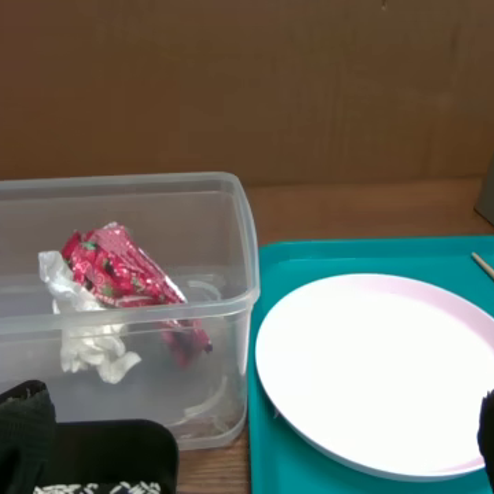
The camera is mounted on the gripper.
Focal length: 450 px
to get to the large teal plastic tray at (292, 468), which way does the gripper go and how far on each axis
Round it.
1cm right, then 15cm down, then 10cm forward
